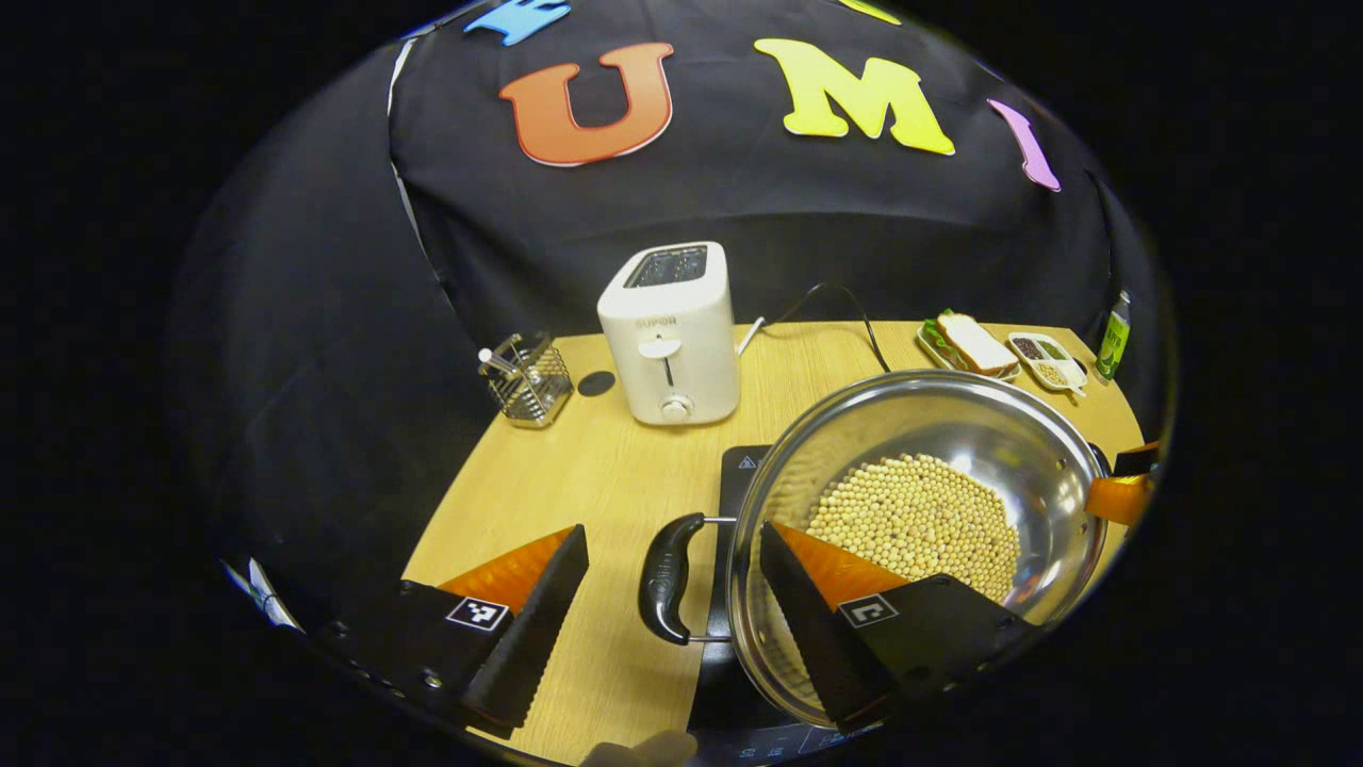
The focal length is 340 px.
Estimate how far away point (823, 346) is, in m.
0.436
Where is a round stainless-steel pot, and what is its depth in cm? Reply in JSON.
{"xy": [958, 446], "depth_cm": 18.9}
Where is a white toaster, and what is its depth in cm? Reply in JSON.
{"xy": [670, 331], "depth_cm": 27.1}
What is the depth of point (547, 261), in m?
0.520
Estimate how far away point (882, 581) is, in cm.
8.0
